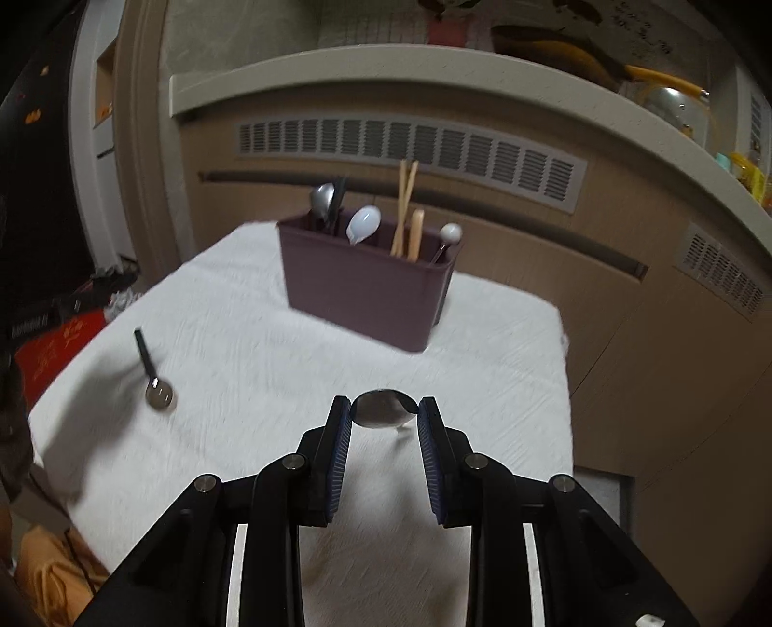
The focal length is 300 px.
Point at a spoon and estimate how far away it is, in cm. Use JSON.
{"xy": [376, 408], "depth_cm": 13.3}
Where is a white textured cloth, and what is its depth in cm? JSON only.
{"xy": [255, 371], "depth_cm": 27.0}
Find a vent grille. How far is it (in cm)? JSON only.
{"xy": [521, 166], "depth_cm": 31.4}
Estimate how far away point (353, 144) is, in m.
0.377
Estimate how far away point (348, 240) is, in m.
0.336
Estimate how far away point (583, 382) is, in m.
0.459
